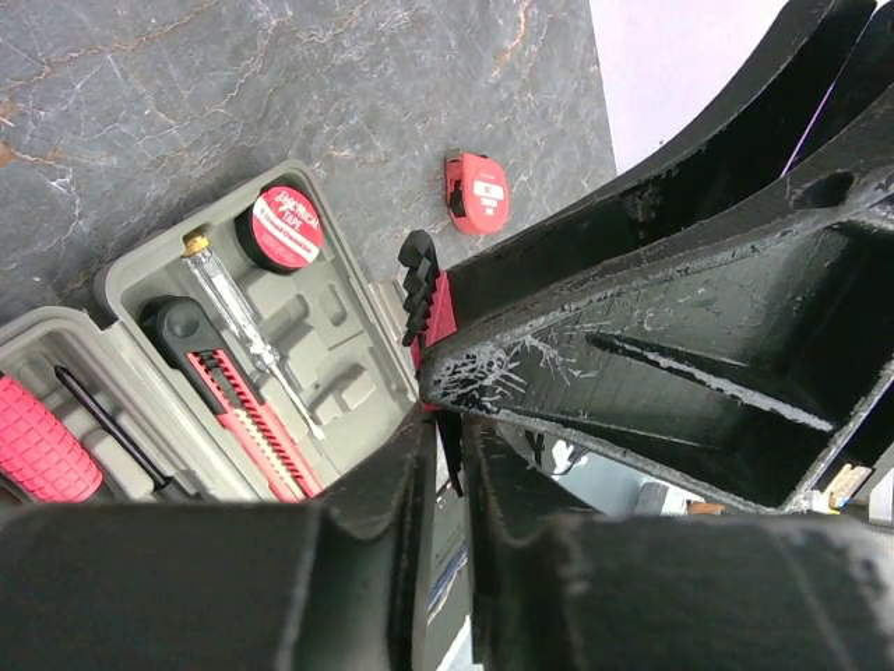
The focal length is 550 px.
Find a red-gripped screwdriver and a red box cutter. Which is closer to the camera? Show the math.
Red-gripped screwdriver: pixel (45, 460), depth: about 19.2 cm
Red box cutter: pixel (175, 322), depth: about 23.2 cm
Comparison: 19.2 < 23.2
Closer: red-gripped screwdriver
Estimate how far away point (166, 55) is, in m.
0.246
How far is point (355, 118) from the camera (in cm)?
34.0
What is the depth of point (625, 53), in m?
0.659
